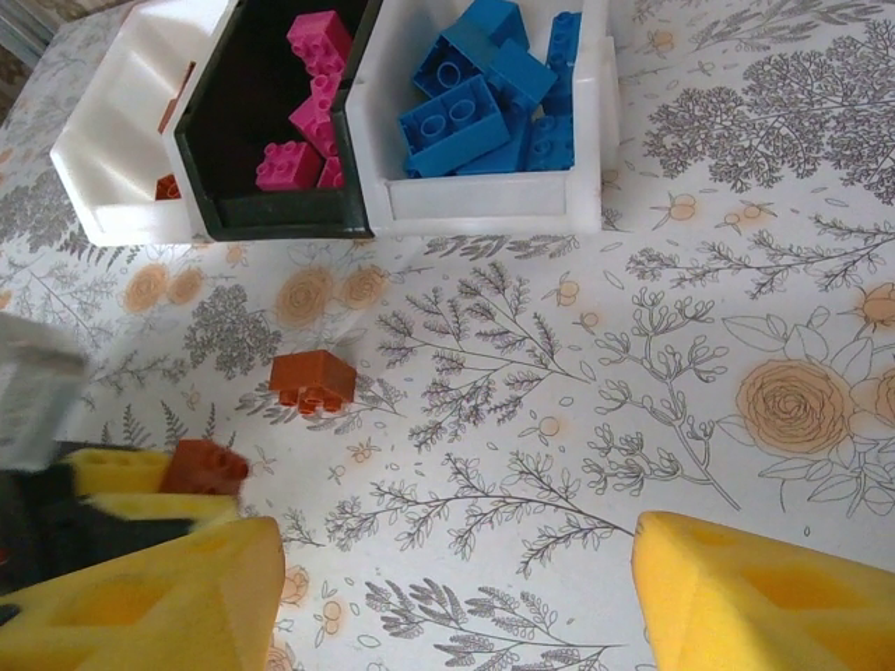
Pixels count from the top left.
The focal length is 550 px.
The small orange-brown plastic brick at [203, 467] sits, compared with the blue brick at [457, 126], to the left in the photo.
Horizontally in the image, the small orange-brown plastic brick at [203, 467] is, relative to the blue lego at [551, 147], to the left.
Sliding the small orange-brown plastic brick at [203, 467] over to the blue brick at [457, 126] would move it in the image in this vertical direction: up.
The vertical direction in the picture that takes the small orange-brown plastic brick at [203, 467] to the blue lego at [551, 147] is up.
